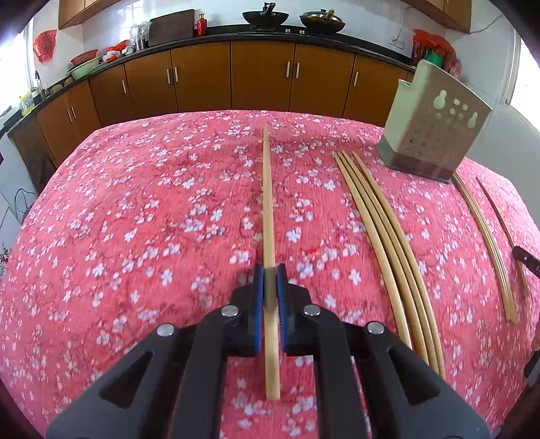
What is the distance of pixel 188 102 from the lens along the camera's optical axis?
116.3cm

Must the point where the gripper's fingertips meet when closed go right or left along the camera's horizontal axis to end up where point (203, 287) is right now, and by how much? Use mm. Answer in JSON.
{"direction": "left", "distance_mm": 40}

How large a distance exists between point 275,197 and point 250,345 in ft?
0.41

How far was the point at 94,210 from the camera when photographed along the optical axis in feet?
0.49

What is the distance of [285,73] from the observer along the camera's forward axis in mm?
1041

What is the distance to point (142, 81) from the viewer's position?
98.2 cm

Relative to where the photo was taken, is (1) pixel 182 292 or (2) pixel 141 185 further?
(2) pixel 141 185

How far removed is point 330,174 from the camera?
199mm

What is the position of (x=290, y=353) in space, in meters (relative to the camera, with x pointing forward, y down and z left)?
(0.067, 0.050, -0.008)

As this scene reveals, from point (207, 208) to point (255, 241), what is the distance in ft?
0.16

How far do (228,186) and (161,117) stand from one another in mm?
222

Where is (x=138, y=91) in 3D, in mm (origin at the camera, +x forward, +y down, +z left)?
(1031, -907, 915)

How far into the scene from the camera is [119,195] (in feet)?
0.54

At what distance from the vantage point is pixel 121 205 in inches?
6.20

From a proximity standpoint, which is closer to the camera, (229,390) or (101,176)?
(229,390)

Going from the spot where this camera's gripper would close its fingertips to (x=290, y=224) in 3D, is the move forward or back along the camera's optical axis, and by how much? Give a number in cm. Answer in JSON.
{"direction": "forward", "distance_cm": 2.5}

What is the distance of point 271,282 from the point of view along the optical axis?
0.392 feet

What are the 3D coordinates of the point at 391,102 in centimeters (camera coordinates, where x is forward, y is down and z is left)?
(111.7, -84.2, -87.7)

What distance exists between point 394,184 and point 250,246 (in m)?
0.17

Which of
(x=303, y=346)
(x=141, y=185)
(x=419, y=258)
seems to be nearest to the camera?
(x=303, y=346)

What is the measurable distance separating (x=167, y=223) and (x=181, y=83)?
136.0cm

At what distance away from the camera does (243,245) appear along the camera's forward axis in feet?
0.46

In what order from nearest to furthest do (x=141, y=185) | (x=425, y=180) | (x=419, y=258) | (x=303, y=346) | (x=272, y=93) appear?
1. (x=303, y=346)
2. (x=419, y=258)
3. (x=141, y=185)
4. (x=425, y=180)
5. (x=272, y=93)

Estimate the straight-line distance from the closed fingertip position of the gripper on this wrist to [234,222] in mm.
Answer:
48

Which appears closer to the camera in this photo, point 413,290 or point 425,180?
point 413,290

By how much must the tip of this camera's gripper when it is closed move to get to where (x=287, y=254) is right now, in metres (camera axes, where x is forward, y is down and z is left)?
(0.010, -0.012, -0.013)

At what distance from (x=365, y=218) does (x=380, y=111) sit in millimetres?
1486
